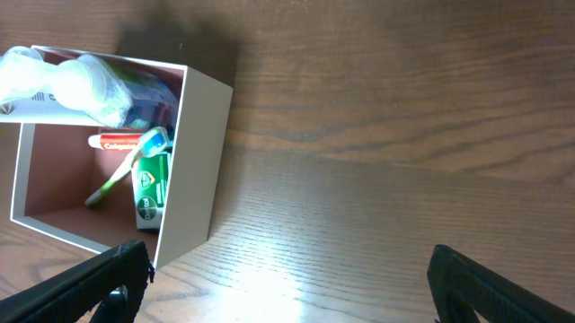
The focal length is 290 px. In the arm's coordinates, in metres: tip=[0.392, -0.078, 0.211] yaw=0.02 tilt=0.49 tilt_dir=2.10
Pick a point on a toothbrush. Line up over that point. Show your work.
Toothbrush: pixel (153, 144)
Spot straight below the gripper: (338, 192)
Gap right in the picture ≈ -0.191 m
Gap up in the picture ≈ 0.051 m
Picture right, in the arm's axes = (cos(yaw), sin(yaw)) = (cos(0.02), sin(0.02)) = (1.000, 0.020)
Picture up, in the arm's axes = (-sin(yaw), cos(yaw)) = (-0.020, 1.000)
Move = gap right * picture right + gap up * picture up = -0.191 * (1.000, 0.020) + 0.051 * (-0.020, 1.000) = (-0.192, 0.047) m
Goal = tip + move = (0.392, -0.078) + (-0.192, 0.047) = (0.200, -0.031) m
Length of the move = sqrt((-0.192)^2 + 0.047^2) = 0.198 m
Lined up to begin with (within 0.02 m)? 0.198 >= 0.02, so no
